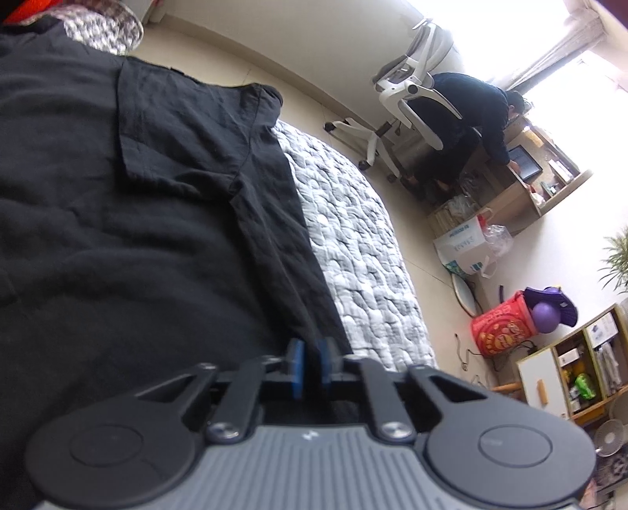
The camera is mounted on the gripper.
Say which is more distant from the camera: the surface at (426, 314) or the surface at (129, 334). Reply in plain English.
It would be the surface at (426, 314).
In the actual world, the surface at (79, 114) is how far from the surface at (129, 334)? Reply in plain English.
roughly 16.6 centimeters
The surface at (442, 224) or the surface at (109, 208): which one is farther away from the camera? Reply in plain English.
the surface at (442, 224)
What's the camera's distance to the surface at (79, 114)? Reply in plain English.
Maybe 13.7 centimeters.
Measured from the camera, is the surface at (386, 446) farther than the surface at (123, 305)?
No
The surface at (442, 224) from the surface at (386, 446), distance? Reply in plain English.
Looks like 193.9 centimeters.
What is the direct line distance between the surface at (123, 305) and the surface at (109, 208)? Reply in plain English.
That's roughly 6.0 centimeters.
